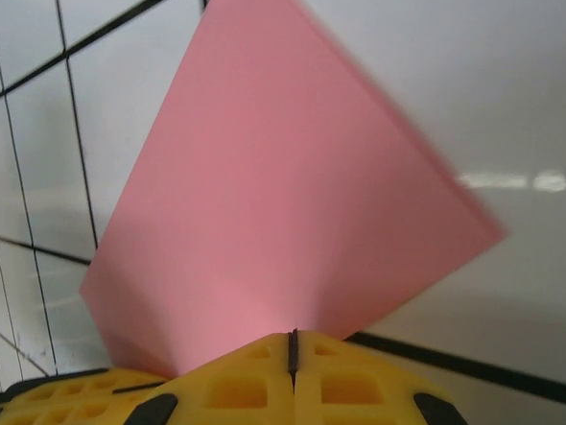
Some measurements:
### need distance pixel (58, 297) to the paper at (275, 200)
Give it in cm. No need to be exact.
20 cm

### What's the camera depth reading for the paper at (275, 200) (cm)? No need to be exact.
10 cm

### Which sits in front relative to the camera, pixel (242, 85) or pixel (58, 297)?
pixel (242, 85)

### Using depth, how far is pixel (353, 408) from pixel (137, 411) (cm)? No need to be exact.
3 cm

### Would pixel (21, 257) be more than 65 cm from the camera in this shot? Yes or no?
no

### How far does pixel (242, 85) sit from pixel (21, 257) (cm)? No need to be exact.
25 cm

### how far between pixel (156, 192) and pixel (177, 103)
Give it in cm. No need to be exact.
4 cm

